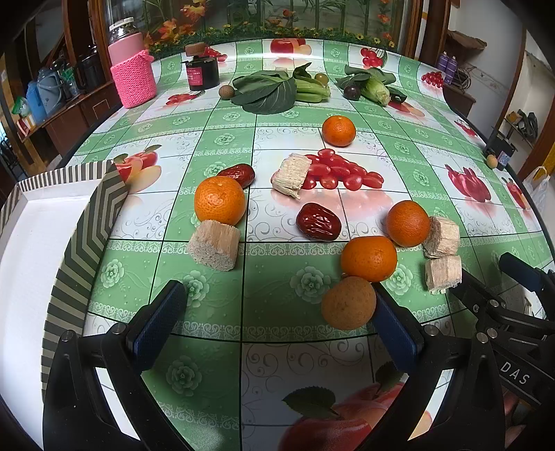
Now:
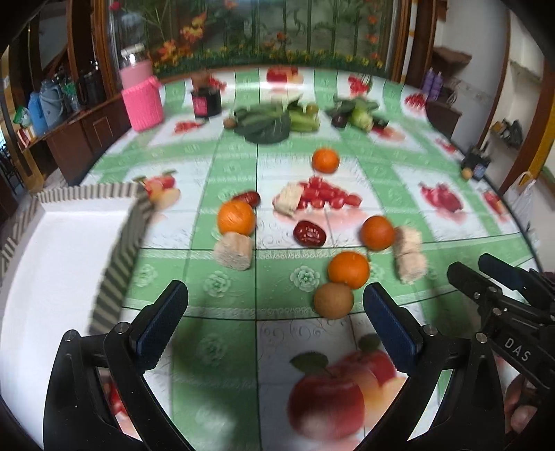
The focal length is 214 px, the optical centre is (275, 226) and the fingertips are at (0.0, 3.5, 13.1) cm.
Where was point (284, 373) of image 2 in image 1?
[276, 413]
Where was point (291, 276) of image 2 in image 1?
[292, 281]
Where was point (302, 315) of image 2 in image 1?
[304, 337]
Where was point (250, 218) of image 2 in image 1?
[237, 199]
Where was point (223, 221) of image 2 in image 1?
[200, 204]
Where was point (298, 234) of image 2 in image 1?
[302, 223]
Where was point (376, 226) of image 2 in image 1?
[408, 214]
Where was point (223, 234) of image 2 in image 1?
[201, 222]
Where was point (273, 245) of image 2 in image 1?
[269, 236]
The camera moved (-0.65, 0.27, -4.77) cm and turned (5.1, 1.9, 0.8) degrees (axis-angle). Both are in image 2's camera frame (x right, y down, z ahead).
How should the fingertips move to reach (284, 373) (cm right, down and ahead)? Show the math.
Match in image 1: (276, 413)
Lens distortion: too large to triangulate
Depth: about 11.3 cm
Right of the camera: about 0.6 cm
Down from the camera: about 9.3 cm
From the fingertips = (right, down, depth) - fingertips = (0.6, 9.3, 11.3) - (0.0, 3.5, 13.1) = (0.6, 5.8, -1.8) cm
If I closed now, would that point be between the fingertips? no
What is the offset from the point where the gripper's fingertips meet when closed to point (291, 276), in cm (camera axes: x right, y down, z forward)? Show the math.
Match in image 1: (292, 281)
Lens distortion: small
With the camera's turn undone = (292, 281) rotated by (-5.1, -1.9, -0.8) degrees = (286, 301)
Disparity in y = 301 - 276 = 25 px
Pixels from centre = 301 - 226 = 75 px
Depth = (focal length * move down - pixels from centre * move ahead) / disparity = (214 * 0.27 - 75 * (-4.77)) / 25 = (57.78 - (-357.75)) / 25 = 415.53 / 25 = 16.6 cm
Right of the camera = (x - centre x) * depth / focal length = (291 - 275) * 16.6 / 214 = 1.2 cm
Down from the camera = (y - centre y) * depth / focal length = (276 - 226) * 16.6 / 214 = 3.9 cm
From the fingertips = (right, down, depth) - fingertips = (1.2, 3.9, 16.6) - (0.0, 3.5, 13.1) = (1.2, 0.4, 3.5) cm
If I closed now, would that point be between the fingertips? no
